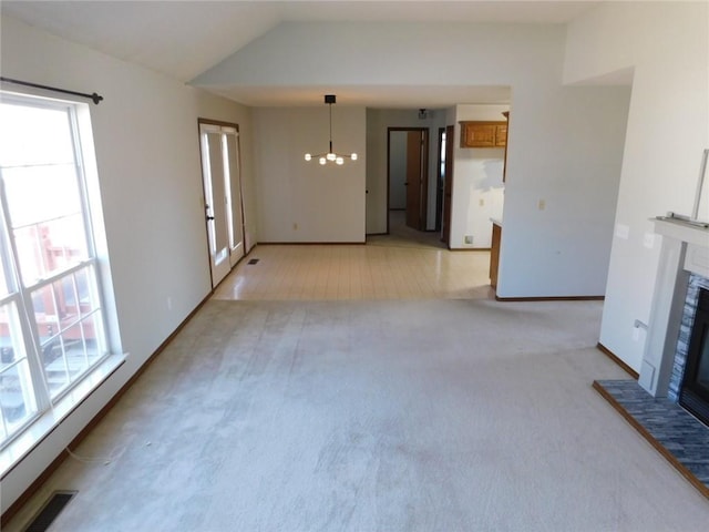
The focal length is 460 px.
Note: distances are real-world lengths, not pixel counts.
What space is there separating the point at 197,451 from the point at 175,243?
2.22 m

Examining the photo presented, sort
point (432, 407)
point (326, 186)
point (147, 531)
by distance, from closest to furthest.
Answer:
1. point (147, 531)
2. point (432, 407)
3. point (326, 186)

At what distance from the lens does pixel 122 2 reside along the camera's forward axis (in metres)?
2.54

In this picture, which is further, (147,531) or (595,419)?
(595,419)

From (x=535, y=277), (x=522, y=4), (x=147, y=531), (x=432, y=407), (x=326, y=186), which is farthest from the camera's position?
(x=326, y=186)

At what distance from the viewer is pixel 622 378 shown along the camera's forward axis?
349 centimetres

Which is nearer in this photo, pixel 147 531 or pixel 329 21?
pixel 147 531

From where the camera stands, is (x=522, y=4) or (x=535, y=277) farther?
(x=535, y=277)

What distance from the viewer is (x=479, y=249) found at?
7.75 meters

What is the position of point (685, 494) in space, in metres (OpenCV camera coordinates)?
(1.68, 1.16, 2.32)

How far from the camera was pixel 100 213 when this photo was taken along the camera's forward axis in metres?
3.02

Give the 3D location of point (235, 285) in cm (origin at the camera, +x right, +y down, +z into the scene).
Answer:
(-153, 25, 585)

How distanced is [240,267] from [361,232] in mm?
2449

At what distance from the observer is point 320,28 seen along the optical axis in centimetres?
447

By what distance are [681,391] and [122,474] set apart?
347cm

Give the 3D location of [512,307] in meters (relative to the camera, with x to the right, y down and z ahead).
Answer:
(1.74, 0.46, 5.04)

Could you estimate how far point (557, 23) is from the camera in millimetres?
4508

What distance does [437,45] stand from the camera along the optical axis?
14.9 ft

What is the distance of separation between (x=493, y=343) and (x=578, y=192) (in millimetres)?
2062

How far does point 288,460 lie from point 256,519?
1.40ft

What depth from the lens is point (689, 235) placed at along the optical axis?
2799 millimetres

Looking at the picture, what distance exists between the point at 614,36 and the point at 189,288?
14.6 ft

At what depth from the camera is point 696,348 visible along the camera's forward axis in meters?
2.94
